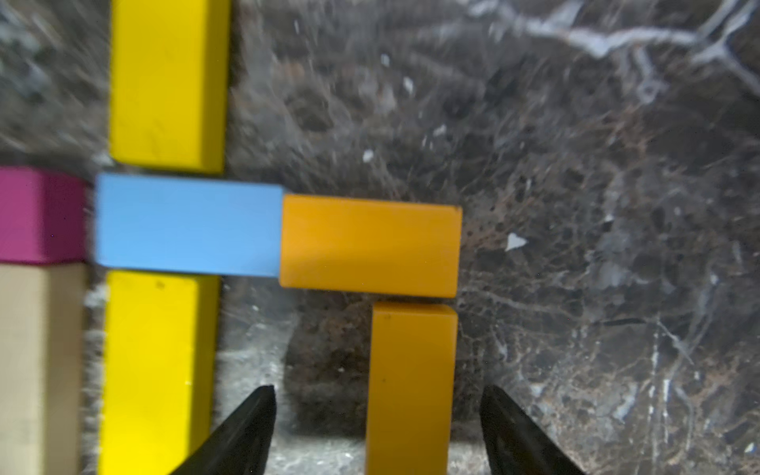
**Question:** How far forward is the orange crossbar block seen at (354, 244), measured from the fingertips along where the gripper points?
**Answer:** 0.7 in

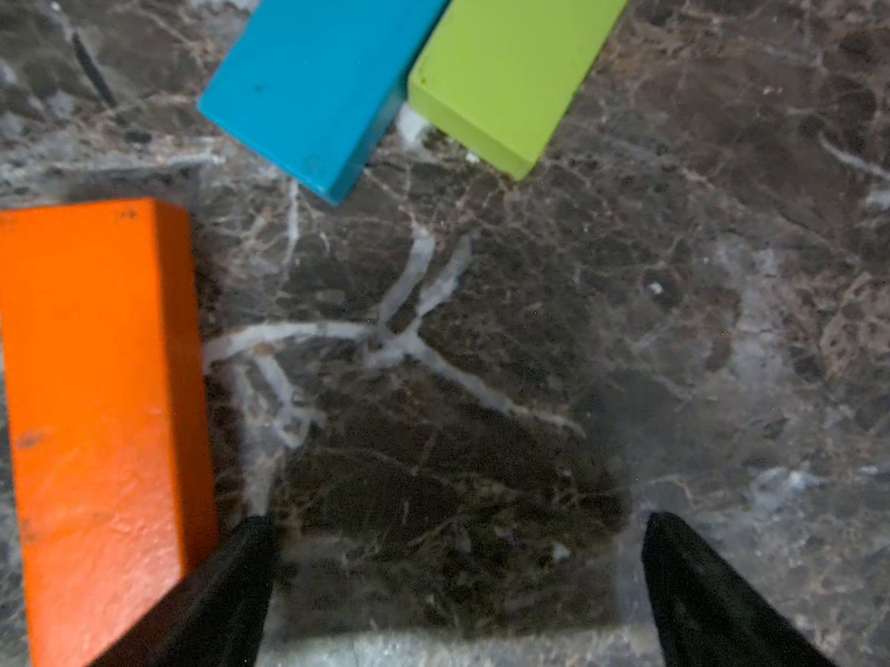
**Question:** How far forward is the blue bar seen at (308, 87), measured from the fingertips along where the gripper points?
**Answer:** 1.2 in

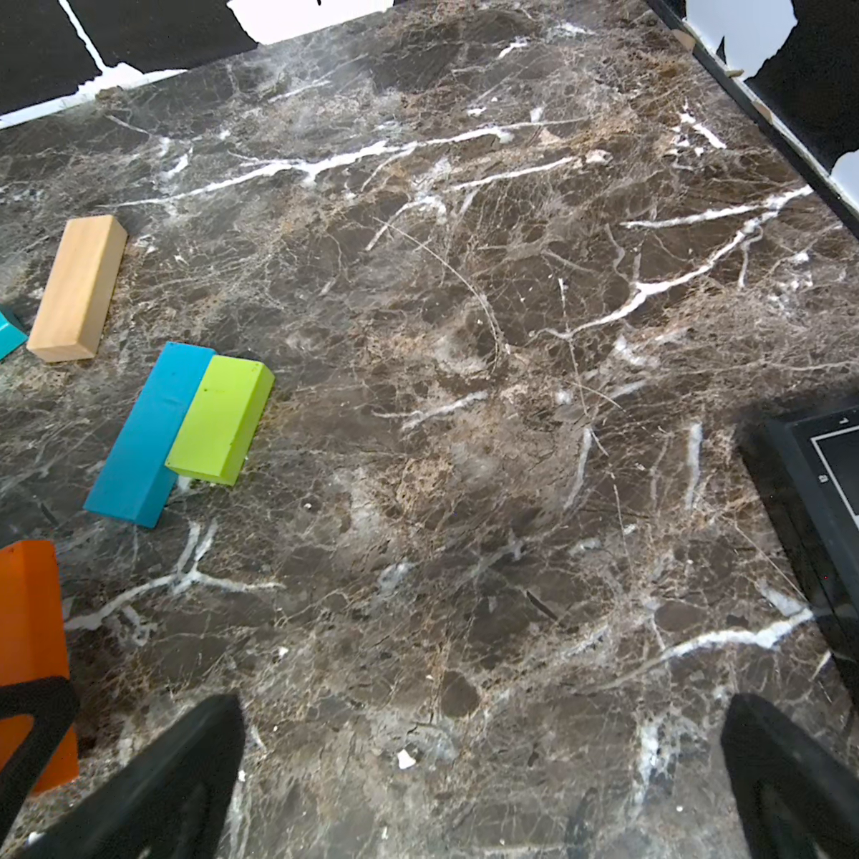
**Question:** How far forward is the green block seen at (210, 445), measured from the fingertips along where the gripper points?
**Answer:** 5.9 in

